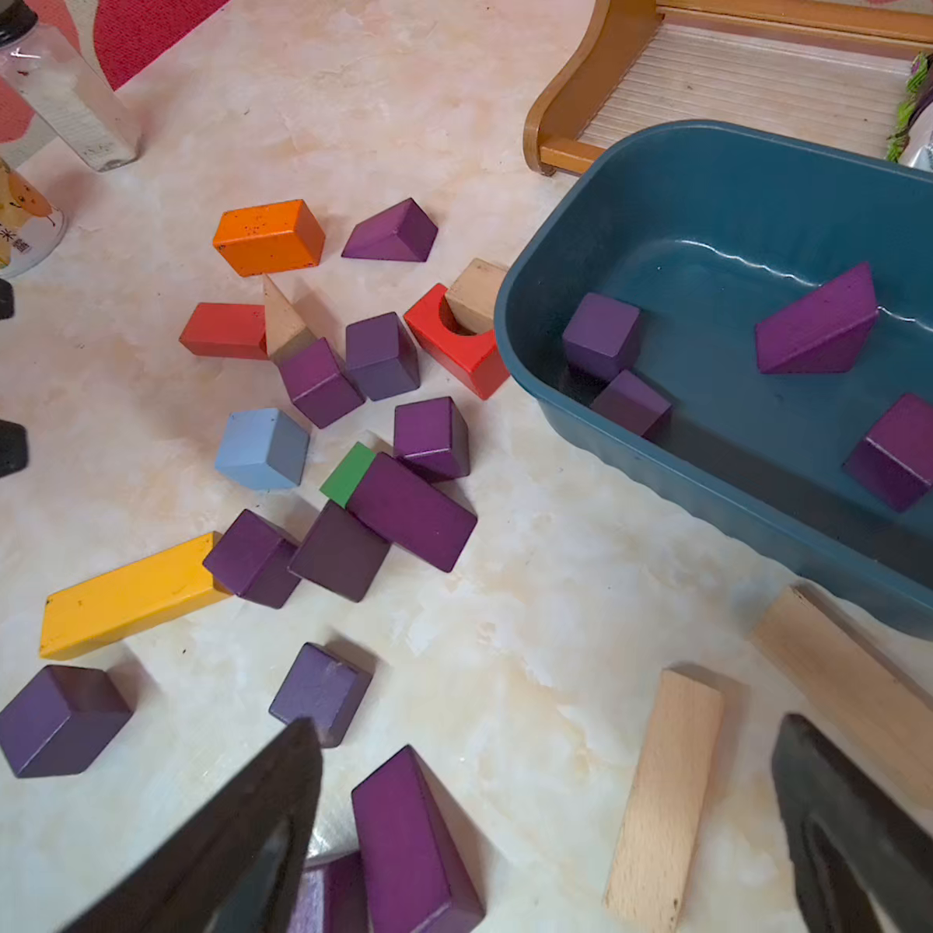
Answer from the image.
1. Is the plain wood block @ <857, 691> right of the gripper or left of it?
Right
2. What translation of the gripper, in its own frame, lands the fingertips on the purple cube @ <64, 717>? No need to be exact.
0.20 m left / 0.11 m down / 0.09 m forward
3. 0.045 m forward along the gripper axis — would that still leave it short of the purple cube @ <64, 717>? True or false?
True
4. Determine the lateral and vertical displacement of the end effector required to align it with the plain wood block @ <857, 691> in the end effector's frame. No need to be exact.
0.11 m right / 0.07 m down
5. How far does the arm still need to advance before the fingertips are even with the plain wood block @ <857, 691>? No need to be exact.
Approximately 0.07 m
